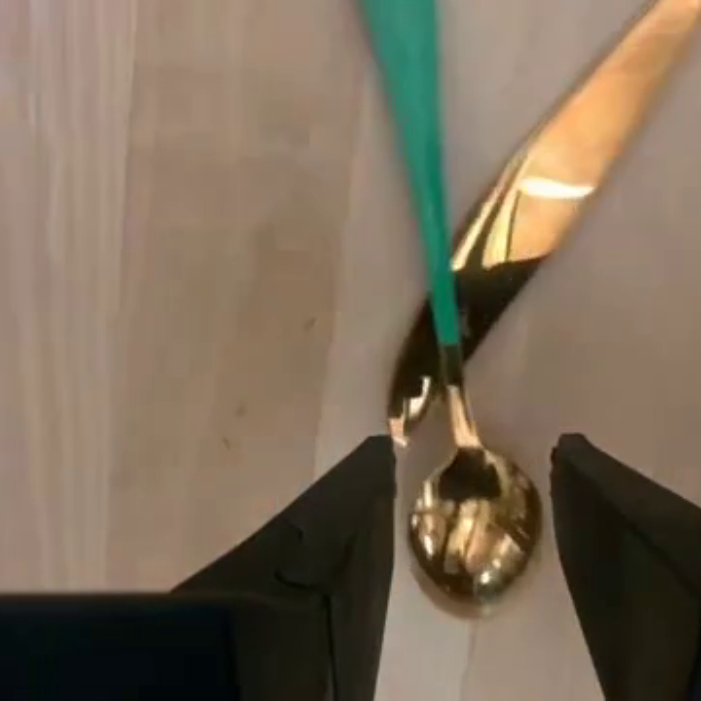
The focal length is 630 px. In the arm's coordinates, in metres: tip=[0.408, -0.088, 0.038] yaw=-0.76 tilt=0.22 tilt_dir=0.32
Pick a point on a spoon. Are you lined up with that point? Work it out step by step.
Spoon: pixel (474, 522)
Going straight down, the gripper lands at: (434, 406)
Gap right in the picture ≈ 0.009 m
Gap up in the picture ≈ -0.027 m
Picture right, in the arm's axes = (cos(yaw), sin(yaw)) = (cos(-0.76), sin(-0.76)) = (0.725, -0.689)
Picture up, in the arm's axes = (-sin(yaw), cos(yaw)) = (0.689, 0.725)
Move = gap right * picture right + gap up * picture up = 0.009 * (0.725, -0.689) + (-0.027) * (0.689, 0.725) = (-0.012, -0.026) m
Target = tip + move = (0.408, -0.088) + (-0.012, -0.026) = (0.396, -0.114) m
Distance to move = sqrt((-0.012)^2 + (-0.026)^2) = 0.029 m
Lined up (within 0.02 m)? 0.029 >= 0.02, so no
